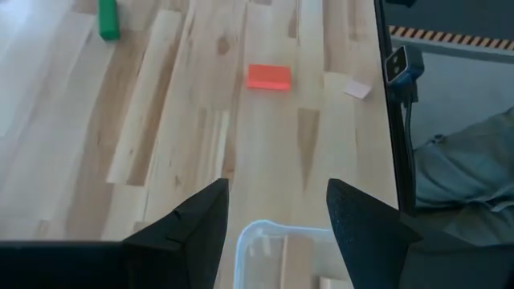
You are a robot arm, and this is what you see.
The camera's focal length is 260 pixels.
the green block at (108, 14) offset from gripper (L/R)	left: 23.0cm
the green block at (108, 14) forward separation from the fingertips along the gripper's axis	32.0cm
